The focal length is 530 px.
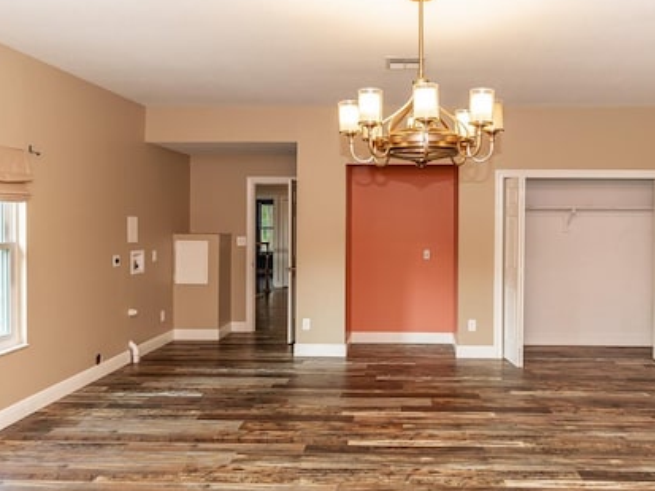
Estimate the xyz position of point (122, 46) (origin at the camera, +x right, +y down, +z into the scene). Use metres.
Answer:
(-1.41, -1.40, 3.83)

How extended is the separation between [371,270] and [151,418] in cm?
319

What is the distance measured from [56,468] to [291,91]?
11.2 feet

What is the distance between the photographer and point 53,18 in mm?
3338

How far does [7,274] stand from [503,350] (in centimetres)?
453

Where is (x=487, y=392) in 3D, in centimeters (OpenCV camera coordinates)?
(139, 126, 445)

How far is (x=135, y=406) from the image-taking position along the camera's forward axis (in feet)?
14.3

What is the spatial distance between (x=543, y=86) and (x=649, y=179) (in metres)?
2.24

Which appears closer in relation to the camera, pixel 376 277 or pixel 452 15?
pixel 452 15

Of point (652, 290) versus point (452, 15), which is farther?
point (652, 290)

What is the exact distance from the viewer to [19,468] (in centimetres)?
335

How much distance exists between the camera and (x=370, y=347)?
6.24 metres

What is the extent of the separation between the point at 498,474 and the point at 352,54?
294 centimetres

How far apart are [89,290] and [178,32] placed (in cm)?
257

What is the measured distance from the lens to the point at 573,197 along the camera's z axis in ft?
19.5

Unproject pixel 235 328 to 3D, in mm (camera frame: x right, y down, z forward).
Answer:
(-1188, 1098, 7236)

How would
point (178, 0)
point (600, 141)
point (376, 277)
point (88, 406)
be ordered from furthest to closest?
point (376, 277) > point (600, 141) > point (88, 406) > point (178, 0)

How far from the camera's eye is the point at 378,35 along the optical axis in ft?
11.1

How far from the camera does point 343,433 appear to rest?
3.67 metres

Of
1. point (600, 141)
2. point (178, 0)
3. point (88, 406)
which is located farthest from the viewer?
point (600, 141)

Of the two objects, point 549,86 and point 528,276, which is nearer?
point 549,86

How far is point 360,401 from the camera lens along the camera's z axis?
432cm

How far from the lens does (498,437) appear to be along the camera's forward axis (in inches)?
137
